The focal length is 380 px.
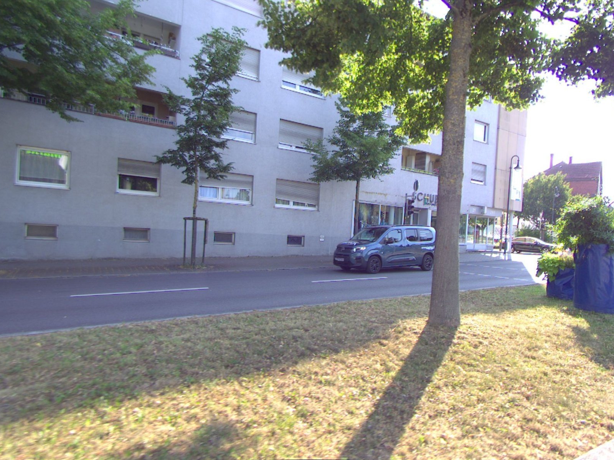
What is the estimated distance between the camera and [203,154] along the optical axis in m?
14.6

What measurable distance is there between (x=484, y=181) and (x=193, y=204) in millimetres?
20681

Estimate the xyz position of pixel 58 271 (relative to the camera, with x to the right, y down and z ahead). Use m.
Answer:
(-7.24, 1.16, 11.13)

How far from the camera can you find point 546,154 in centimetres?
5767

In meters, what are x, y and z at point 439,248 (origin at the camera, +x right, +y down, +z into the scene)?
(1.81, 0.25, 5.15)

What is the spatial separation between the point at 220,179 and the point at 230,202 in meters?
1.06

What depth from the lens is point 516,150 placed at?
27.8 m

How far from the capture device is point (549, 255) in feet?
27.5

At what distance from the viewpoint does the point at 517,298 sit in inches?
301

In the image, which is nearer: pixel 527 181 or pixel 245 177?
pixel 245 177

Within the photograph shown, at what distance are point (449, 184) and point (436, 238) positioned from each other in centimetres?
72

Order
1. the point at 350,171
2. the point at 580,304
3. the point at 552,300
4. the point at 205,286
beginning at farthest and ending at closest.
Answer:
the point at 350,171 > the point at 205,286 > the point at 552,300 > the point at 580,304

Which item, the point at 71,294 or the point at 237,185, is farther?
the point at 237,185

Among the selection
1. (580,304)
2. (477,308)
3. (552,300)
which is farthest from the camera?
(552,300)

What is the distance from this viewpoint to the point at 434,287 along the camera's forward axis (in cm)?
521

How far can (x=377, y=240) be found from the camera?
558 inches

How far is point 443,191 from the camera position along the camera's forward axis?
16.7 ft

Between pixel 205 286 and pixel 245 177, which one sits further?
pixel 245 177

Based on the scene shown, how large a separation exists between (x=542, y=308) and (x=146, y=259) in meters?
13.1

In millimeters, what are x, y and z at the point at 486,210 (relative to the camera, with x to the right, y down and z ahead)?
(12717, -1326, 26696)

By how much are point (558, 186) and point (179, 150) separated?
45.3 m

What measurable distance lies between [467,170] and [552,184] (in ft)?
86.7

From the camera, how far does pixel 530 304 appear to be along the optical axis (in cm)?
708
